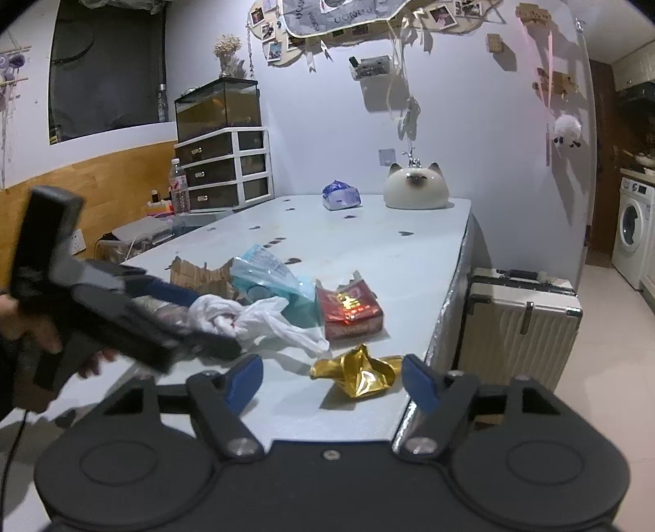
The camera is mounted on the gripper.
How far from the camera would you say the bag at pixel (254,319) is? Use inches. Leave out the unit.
10.4

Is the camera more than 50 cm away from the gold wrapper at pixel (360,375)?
No.

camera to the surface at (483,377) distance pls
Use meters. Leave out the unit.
0.826

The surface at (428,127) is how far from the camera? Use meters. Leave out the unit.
0.820

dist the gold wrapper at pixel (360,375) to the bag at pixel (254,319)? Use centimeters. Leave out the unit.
10.8

